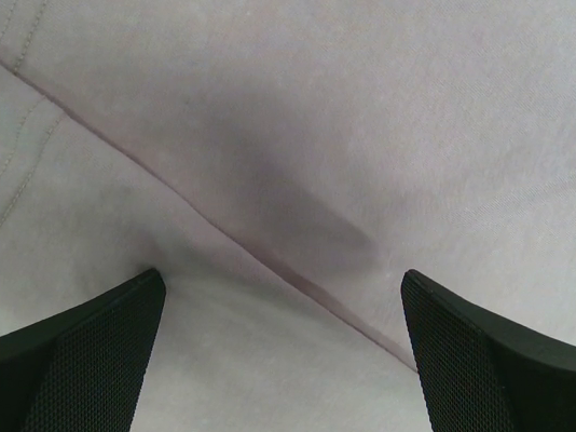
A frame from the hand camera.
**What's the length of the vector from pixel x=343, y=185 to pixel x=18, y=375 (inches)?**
About 4.4 in.

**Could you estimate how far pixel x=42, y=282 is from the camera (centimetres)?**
About 14.9 cm.

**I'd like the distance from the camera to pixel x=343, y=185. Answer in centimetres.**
About 15.5 cm.

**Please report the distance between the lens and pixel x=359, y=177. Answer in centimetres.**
About 15.5 cm.

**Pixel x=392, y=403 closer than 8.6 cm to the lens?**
No.

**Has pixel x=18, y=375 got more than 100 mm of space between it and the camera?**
No.

